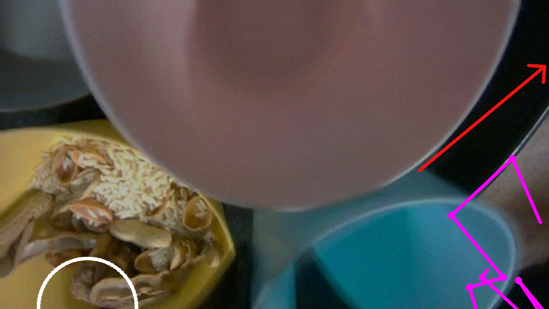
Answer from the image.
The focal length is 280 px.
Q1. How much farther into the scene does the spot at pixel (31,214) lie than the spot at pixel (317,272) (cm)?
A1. 7.0 centimetres

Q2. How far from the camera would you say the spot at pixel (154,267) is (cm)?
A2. 15.0 centimetres

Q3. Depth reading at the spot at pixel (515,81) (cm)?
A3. 14.0 centimetres

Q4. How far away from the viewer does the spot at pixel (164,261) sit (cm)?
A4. 15.1 centimetres

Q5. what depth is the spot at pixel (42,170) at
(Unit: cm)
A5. 13.8 centimetres

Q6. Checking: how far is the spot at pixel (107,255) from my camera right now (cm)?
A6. 14.6 centimetres

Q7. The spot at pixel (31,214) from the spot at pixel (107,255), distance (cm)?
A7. 4.2 centimetres

